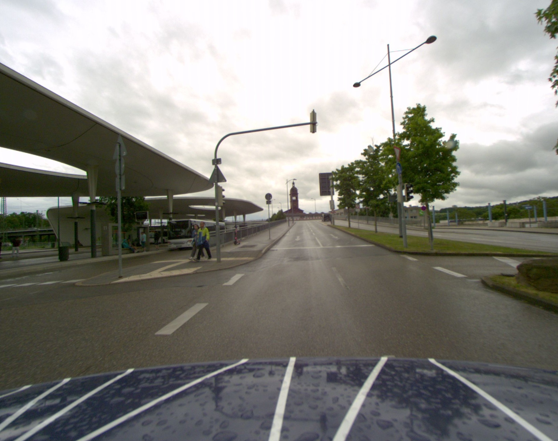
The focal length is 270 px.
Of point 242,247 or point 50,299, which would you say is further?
point 242,247

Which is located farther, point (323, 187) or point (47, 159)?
point (323, 187)

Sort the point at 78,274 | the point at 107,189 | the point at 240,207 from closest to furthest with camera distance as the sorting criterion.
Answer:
the point at 78,274, the point at 107,189, the point at 240,207

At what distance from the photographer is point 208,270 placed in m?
9.91

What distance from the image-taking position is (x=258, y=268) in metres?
10.1

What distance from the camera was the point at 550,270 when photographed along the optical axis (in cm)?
489

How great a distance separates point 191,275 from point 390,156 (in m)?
11.4

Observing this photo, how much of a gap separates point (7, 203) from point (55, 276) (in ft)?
264

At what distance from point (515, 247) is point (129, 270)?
1954cm

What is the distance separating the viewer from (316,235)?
25959 mm

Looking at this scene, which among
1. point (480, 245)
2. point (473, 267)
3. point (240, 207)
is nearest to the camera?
point (473, 267)

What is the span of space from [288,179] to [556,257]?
1628 inches

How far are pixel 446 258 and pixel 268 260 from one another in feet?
24.2

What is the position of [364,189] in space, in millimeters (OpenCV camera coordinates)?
(7390, -2669, 22629)

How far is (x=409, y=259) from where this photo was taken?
10.4 m

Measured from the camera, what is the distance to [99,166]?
2016 centimetres

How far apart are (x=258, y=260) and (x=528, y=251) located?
12.4 m

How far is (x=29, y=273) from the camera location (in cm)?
1380

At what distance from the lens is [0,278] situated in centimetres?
1256

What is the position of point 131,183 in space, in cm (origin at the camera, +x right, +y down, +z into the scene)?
(-1402, -357, 2690)

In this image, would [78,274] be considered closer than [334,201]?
Yes

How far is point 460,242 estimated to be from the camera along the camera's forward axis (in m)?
16.2

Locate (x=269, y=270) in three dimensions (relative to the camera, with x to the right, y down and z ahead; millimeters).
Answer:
(-300, 1783, 9702)
